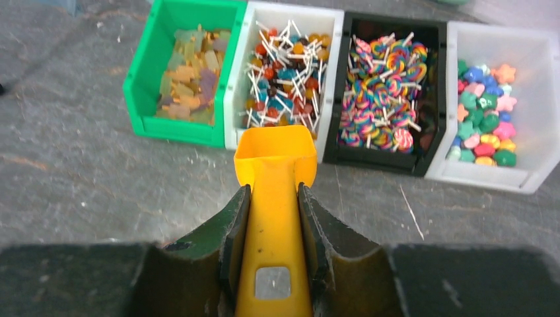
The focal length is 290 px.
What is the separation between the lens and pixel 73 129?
403 mm

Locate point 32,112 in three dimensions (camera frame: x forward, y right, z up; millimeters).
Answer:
(414, -360, 69)

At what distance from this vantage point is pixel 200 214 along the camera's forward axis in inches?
14.23

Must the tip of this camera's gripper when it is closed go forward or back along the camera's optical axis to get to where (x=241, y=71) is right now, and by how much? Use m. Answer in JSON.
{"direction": "forward", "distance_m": 0.185}

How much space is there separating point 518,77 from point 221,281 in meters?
0.450

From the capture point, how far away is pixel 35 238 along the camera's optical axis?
0.362m

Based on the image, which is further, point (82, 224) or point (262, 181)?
point (82, 224)

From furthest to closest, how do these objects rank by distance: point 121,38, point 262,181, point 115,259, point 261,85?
point 121,38 → point 261,85 → point 262,181 → point 115,259

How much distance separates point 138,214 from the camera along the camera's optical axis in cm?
36.5

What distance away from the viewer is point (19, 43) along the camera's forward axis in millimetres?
450

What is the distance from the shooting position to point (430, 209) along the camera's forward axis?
0.350 m

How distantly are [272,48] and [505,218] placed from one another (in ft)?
1.172

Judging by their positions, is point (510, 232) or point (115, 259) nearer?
point (115, 259)

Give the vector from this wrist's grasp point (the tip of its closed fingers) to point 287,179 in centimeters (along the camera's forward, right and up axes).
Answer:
(-0.3, 0.6, 0.6)

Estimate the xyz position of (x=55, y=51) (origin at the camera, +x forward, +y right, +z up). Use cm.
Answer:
(44.3, -34.9, 16.9)

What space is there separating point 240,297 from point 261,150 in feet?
0.484

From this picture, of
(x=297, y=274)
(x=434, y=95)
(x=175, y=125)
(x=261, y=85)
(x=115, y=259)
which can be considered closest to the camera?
(x=115, y=259)

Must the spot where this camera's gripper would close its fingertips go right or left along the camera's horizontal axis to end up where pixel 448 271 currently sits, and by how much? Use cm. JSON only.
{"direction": "right", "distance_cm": 2.1}

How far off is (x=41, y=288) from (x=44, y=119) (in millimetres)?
497

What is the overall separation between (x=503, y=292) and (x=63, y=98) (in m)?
0.528

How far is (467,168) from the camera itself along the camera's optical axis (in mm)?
320

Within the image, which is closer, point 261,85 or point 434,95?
point 434,95

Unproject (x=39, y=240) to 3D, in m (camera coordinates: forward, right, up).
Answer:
(0.362, -0.305, -0.104)

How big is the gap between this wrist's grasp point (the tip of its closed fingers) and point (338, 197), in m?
0.226

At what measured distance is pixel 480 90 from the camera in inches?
13.93

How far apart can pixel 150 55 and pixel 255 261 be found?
1.127 ft

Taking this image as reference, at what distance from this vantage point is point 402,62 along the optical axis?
1.152 feet
